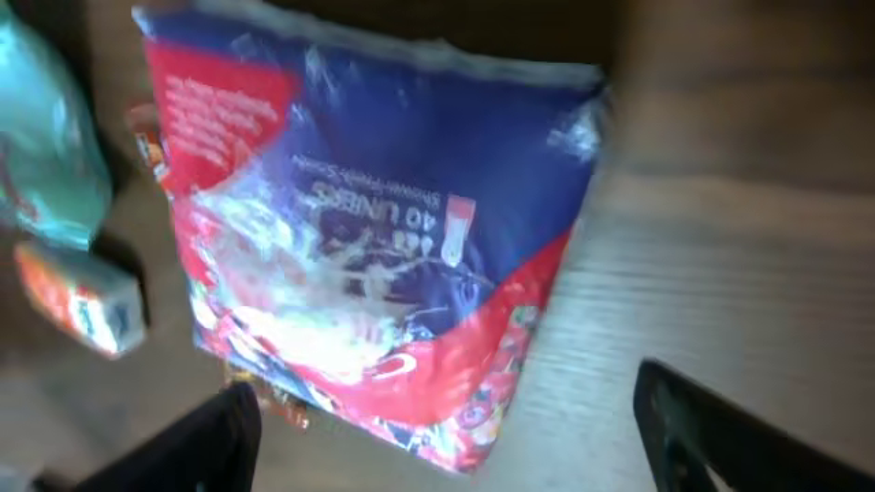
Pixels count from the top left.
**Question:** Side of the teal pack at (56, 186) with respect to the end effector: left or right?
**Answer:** Left

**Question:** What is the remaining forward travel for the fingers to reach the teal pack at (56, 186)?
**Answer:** About 5.3 inches

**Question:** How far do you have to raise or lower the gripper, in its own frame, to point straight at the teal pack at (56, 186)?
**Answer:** 0.3 inches up

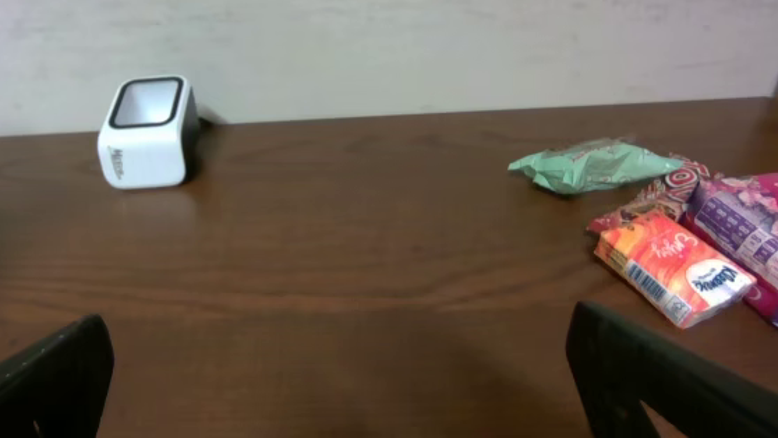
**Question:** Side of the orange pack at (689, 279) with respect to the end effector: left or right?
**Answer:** Right

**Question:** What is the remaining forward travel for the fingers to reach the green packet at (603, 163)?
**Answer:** About 12.0 inches

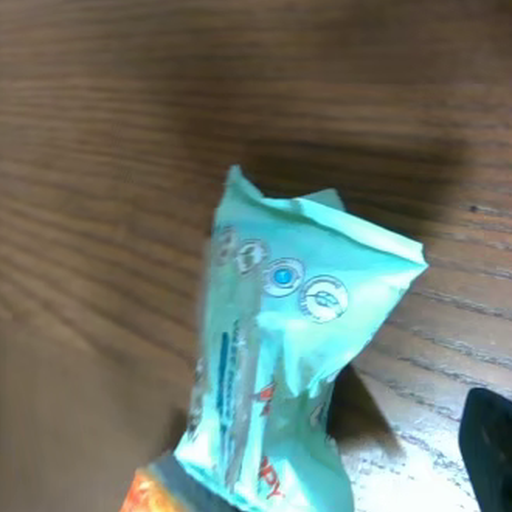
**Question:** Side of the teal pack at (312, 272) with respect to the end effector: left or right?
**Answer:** Right

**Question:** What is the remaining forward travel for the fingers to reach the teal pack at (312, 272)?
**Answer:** About 2.6 inches

